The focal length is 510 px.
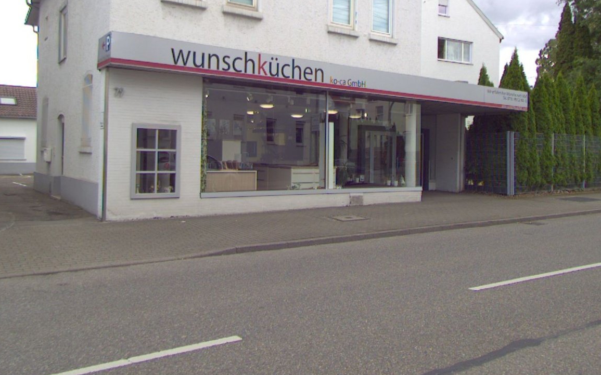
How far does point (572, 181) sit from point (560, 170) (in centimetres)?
103

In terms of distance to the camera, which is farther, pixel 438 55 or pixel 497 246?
pixel 438 55

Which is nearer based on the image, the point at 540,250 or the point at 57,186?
the point at 540,250

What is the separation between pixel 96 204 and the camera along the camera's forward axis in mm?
10136

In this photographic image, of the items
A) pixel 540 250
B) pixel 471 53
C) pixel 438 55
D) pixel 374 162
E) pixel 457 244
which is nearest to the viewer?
pixel 540 250

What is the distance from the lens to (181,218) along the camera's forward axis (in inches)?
406

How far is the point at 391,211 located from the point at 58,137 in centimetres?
940

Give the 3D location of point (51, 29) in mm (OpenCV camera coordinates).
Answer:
(-7415, -4511, 14440)

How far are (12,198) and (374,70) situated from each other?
9.89 metres

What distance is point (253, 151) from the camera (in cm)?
2193

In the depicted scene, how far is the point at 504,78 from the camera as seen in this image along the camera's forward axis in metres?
18.4

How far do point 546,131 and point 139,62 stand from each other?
50.2 ft

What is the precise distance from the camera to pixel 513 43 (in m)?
18.3

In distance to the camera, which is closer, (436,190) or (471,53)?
(436,190)

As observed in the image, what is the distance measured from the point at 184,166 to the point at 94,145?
1935 millimetres

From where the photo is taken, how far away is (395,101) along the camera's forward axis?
1667 cm

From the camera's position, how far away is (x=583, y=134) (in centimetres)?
2120

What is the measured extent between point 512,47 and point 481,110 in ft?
7.63

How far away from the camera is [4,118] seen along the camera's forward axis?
3313 cm

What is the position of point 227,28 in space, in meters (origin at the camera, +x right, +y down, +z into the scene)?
(-1.68, -3.48, 11.39)

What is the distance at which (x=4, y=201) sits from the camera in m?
11.6

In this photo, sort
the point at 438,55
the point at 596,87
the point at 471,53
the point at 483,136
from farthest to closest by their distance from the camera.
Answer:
the point at 438,55, the point at 471,53, the point at 596,87, the point at 483,136

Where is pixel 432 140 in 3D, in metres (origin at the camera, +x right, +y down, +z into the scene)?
(5.14, -1.79, 20.39)
